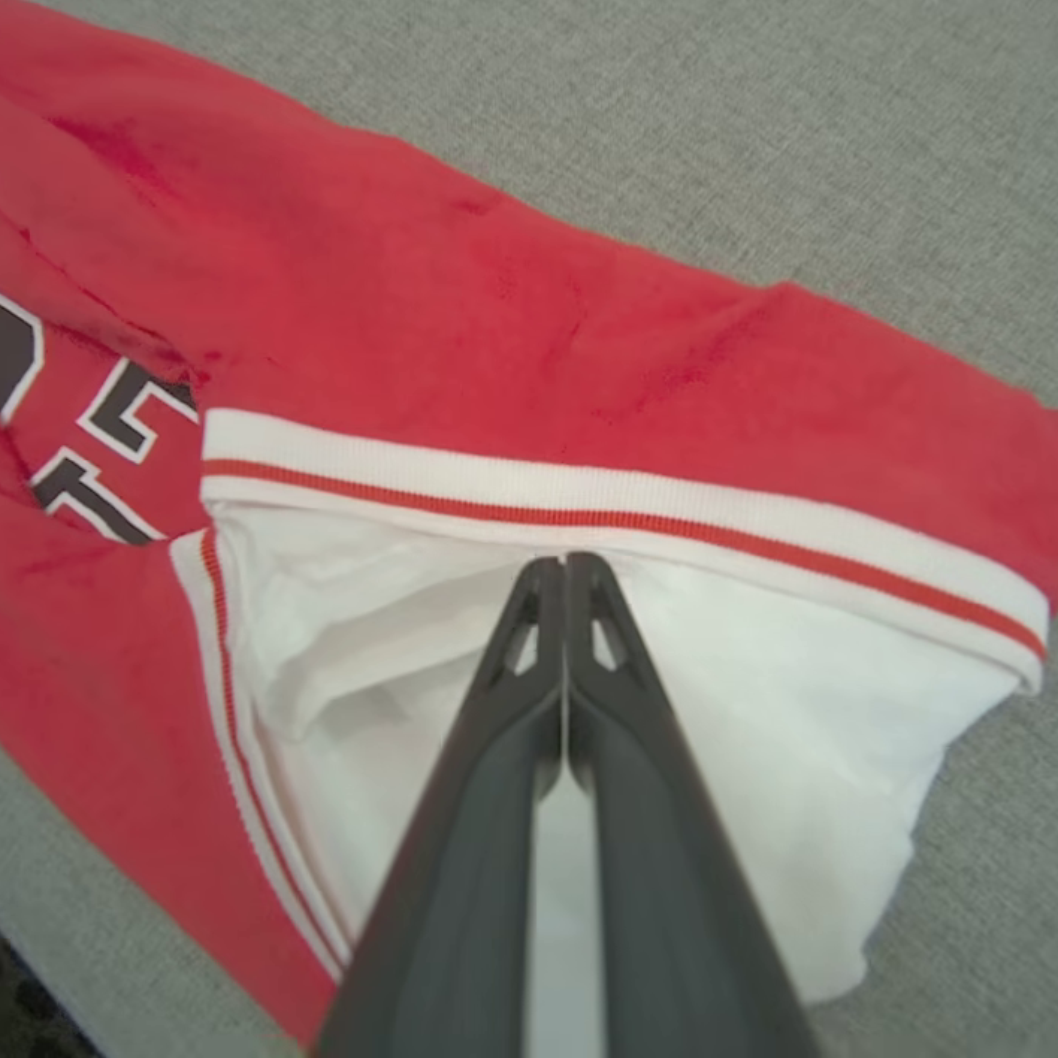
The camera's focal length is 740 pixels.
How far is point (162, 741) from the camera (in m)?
0.148
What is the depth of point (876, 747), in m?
0.124
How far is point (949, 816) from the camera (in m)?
0.142
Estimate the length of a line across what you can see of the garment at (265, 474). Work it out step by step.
True size ≈ 16.6 cm
Edge pixels: (118, 863), (393, 140)
Size in the image = √((393 - 118)² + (863 - 140)²) = 774 px
